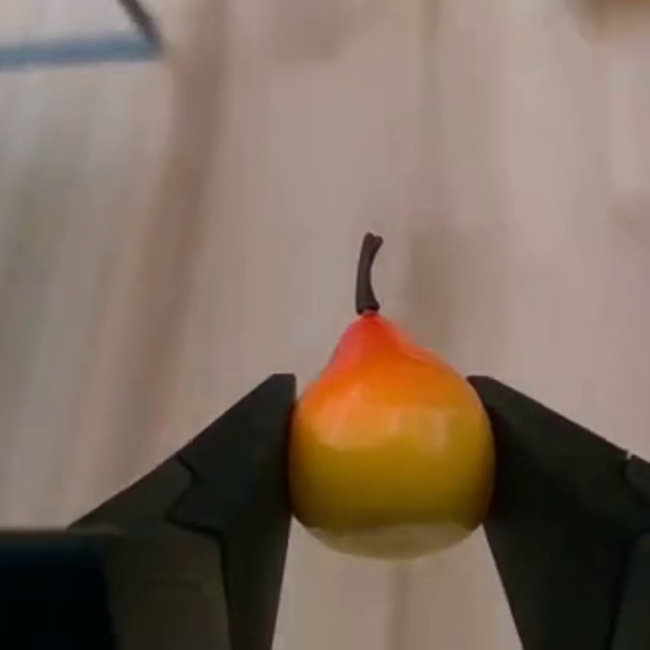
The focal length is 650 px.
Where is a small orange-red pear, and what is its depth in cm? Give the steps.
Pixel: (392, 458)
Edge pixels: (303, 396), (476, 396)
Size in pixels = 476 - 303 = 173 px
Physical size ≈ 2.4 cm
Depth = focal length · physical size / size in pixels = 650 · 2.4 / 173 = 9.0 cm
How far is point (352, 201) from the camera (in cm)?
32.7
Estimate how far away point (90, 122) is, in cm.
38.2
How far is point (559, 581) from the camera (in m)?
0.073
